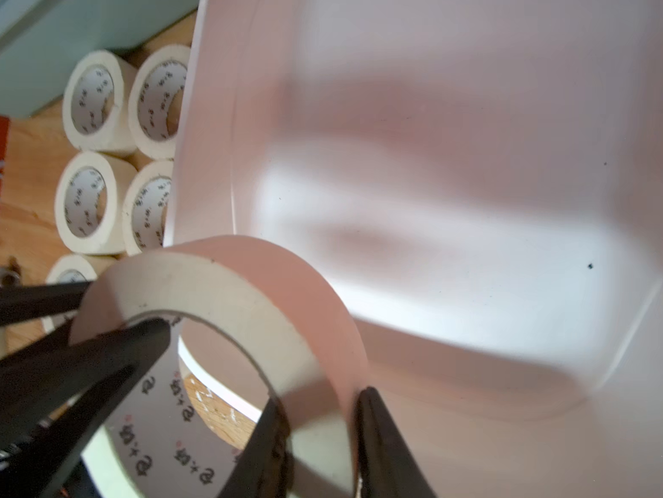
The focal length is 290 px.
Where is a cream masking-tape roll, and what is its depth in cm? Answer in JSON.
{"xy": [100, 82], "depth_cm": 38.9}
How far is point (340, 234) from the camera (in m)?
0.263
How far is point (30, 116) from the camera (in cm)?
45.9
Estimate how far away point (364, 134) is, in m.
0.261
